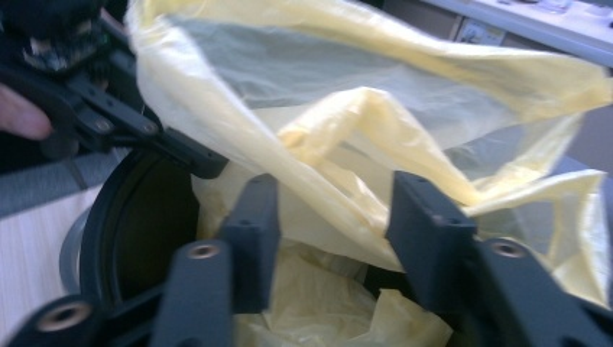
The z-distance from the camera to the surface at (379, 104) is 151 millimeters.
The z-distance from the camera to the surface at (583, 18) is 1272 millimeters.
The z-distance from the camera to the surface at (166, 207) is 217 millimeters.
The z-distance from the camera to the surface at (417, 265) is 84 millimeters.
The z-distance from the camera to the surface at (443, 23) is 1479 millimeters.
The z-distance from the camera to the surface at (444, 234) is 72 millimeters.
